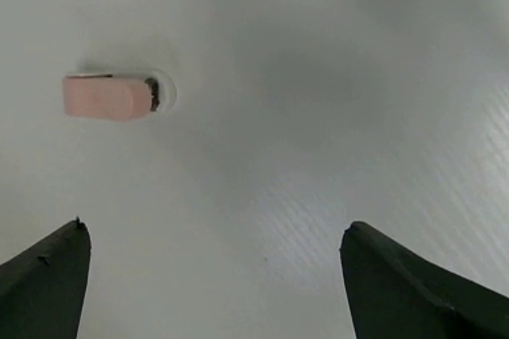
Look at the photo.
How far does the camera sit from the pale pink eraser?
Around 29.0 cm
would the pale pink eraser be more than 0.9 cm across
Yes or no?
Yes
